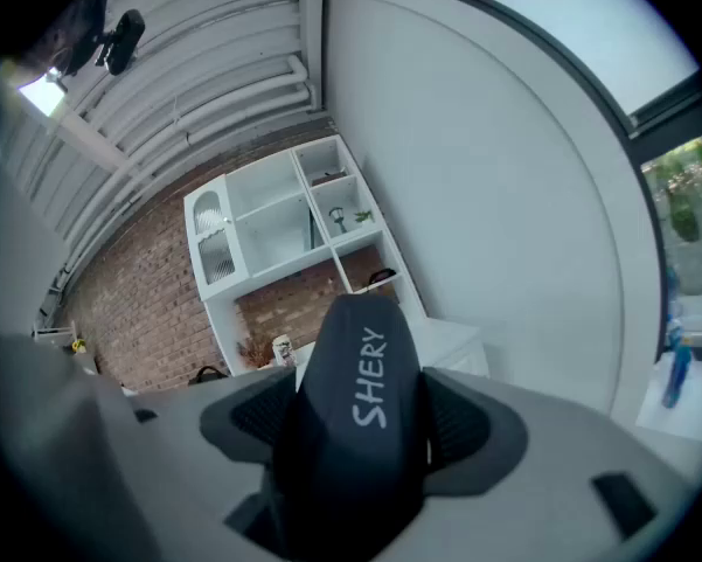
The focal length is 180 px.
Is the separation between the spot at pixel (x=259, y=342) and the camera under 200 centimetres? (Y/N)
Y
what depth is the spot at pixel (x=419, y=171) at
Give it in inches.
Close to 26.8 inches.
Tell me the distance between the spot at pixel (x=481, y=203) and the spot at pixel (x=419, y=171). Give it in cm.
Just about 33.8 centimetres.
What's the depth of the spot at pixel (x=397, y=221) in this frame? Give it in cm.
Estimated at 105.4 centimetres.
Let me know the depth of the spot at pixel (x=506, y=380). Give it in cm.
Maybe 59.0 centimetres.
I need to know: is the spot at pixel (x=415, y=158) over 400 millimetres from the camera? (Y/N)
Y
